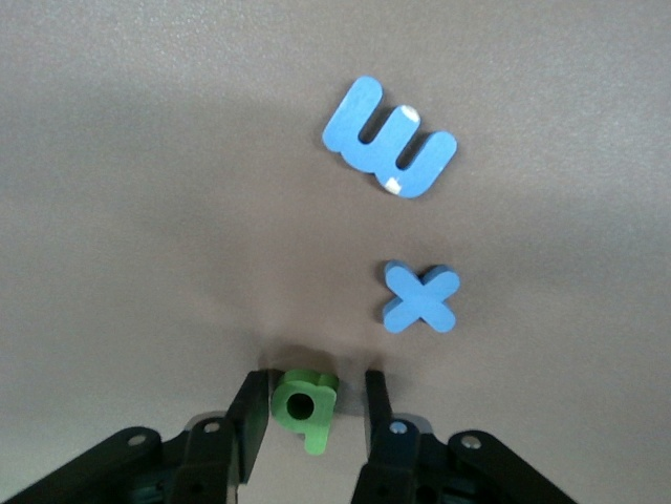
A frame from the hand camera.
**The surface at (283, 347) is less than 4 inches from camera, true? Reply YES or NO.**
NO

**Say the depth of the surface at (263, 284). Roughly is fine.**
around 6 inches

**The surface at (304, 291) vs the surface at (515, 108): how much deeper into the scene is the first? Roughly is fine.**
around 1 inch

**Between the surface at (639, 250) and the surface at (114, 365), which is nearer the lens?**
the surface at (639, 250)

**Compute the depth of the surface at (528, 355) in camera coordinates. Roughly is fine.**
around 6 inches

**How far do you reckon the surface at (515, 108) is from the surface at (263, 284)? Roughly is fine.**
around 4 inches

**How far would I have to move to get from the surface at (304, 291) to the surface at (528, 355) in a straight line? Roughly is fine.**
around 3 inches

